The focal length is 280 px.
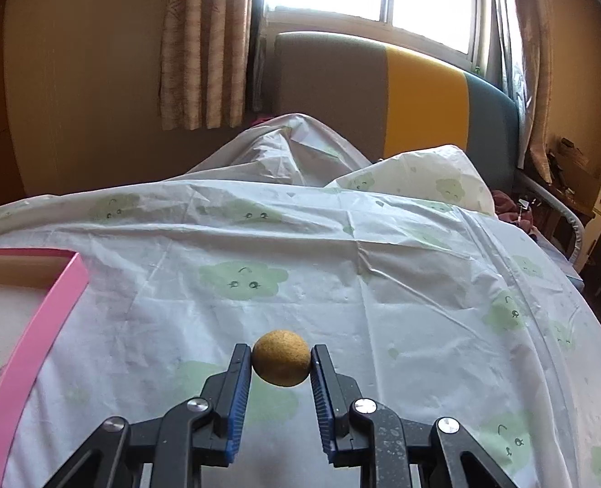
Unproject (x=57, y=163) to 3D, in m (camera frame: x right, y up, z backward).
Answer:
(-1.236, 0.479, -0.998)

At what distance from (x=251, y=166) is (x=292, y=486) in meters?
0.468

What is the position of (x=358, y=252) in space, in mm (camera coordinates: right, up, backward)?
(49, -7, -236)

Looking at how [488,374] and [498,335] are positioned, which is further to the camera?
[498,335]

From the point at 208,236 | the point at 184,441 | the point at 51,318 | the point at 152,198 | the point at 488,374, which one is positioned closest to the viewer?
the point at 184,441

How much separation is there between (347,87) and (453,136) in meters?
0.461

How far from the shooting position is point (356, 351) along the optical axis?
16.4 cm

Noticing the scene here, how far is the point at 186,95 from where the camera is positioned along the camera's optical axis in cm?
78.6

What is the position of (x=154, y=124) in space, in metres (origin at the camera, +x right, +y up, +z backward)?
(-0.584, 0.518, -0.972)

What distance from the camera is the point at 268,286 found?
20.6 centimetres

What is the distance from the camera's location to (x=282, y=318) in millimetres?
181

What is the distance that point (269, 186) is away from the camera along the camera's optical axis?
350 mm

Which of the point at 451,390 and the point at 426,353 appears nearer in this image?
the point at 451,390

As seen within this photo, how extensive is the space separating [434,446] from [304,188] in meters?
0.331

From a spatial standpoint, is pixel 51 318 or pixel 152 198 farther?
pixel 152 198

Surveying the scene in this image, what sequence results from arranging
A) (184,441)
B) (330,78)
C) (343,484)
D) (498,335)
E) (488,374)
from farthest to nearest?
1. (330,78)
2. (498,335)
3. (488,374)
4. (343,484)
5. (184,441)

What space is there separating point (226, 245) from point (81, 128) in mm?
1312

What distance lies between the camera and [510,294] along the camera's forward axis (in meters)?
0.200

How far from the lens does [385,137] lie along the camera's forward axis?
0.907 m

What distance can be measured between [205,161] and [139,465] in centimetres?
65.5

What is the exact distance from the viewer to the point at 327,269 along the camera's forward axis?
0.739 feet

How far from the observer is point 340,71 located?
0.805m

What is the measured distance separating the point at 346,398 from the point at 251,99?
1071 millimetres
